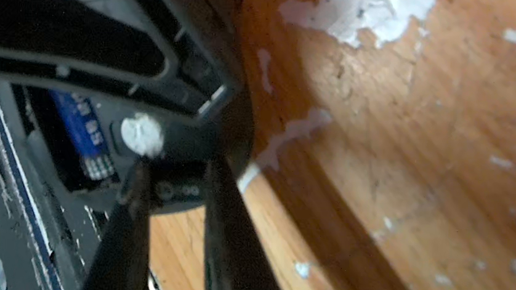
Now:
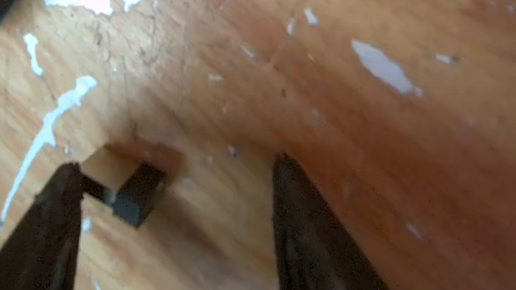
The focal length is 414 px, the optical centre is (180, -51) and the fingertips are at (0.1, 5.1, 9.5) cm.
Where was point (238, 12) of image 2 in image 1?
out of view
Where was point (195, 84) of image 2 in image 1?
[468, 161]
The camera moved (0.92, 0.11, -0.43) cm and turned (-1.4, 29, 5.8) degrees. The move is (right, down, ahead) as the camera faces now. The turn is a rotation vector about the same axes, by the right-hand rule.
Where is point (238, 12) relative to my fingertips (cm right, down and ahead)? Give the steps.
In image 1: out of view, so can't triangulate
Depth by eye: about 9.8 cm
Right of the camera = (x - centre x) * depth / focal length = (238 - 180) * 9.8 / 414 = 1.4 cm
Down from the camera = (y - centre y) * depth / focal length = (12 - (-51)) * 9.8 / 414 = 1.5 cm
Offset = (right, down, depth) - fingertips = (1.4, 1.5, 9.8) - (0.1, 5.1, 9.5) = (1.3, -3.6, 0.3) cm
Is that point where the fingertips would close? no
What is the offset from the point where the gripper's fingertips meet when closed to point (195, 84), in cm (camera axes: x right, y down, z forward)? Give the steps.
In image 1: (468, 161)
Lens distortion: small
With the camera's turn undone = (468, 161) rotated by (1.4, -29, -5.8) degrees = (236, 96)
Disparity in x = 236 - 195 = 41 px
Pixels from centre = 236 - 180 = 56 px
Depth = (focal length * move right - pixels from centre * move ahead) / disparity = (414 * 0.92 - 56 * (-0.43)) / 41 = (380.88 - (-24.08)) / 41 = 404.96 / 41 = 9.9 cm
Right of the camera: about 0.4 cm
Down from the camera: about 3.0 cm
Offset = (right, down, depth) - fingertips = (0.4, 3.0, 9.9) - (0.1, 5.1, 9.5) = (0.3, -2.1, 0.4) cm
Is that point where the fingertips would close? maybe
